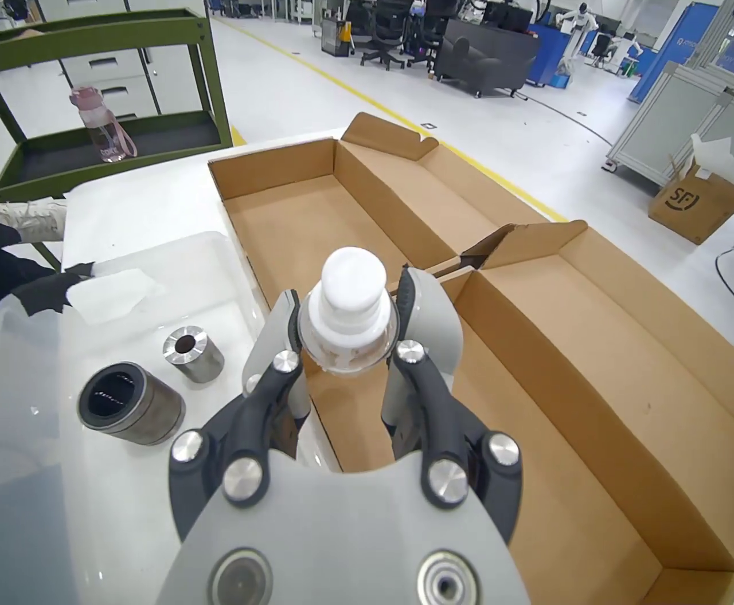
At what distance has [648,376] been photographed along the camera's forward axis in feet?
0.843

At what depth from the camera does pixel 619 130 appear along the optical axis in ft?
9.073

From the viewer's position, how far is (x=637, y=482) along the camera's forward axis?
202mm

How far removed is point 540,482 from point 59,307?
456 millimetres

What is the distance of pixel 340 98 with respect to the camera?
94.63 inches

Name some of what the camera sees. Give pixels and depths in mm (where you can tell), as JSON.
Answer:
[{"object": "clear tray", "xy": [189, 258]}, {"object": "metal sleeve", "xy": [132, 403], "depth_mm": 190}]

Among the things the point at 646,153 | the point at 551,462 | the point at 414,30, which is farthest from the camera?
the point at 414,30

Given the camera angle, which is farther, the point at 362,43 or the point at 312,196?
the point at 362,43

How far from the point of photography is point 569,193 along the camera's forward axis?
175.7 cm

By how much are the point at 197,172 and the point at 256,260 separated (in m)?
0.263

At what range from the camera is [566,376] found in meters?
0.239

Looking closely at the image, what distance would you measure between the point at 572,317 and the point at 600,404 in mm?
98

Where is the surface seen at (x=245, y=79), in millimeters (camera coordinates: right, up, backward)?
(-1103, 2023, -2526)

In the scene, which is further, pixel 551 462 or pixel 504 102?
pixel 504 102

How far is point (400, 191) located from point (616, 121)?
14.477 feet

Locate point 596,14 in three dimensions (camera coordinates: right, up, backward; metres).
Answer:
(4.100, 4.763, -4.058)

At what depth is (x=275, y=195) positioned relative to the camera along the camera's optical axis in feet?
1.493

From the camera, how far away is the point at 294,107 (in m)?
2.182
